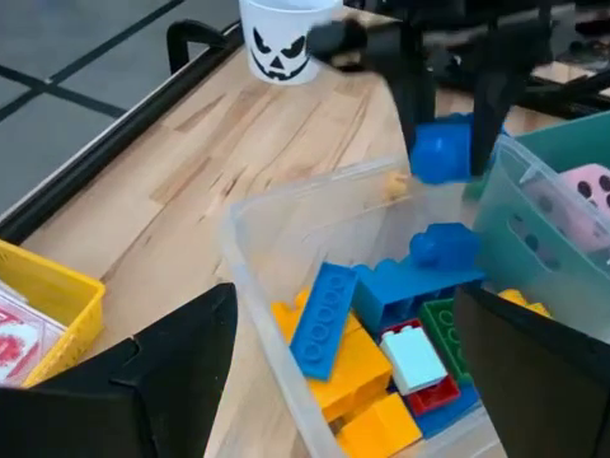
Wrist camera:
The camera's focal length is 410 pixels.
What horizontal-and-vertical displacement aligns the gripper with the blue brick, in cm? 6.1 right, 2.0 up
What is the remaining forward travel for the fingers to reach the blue brick, in cm? Just the number. 13.8
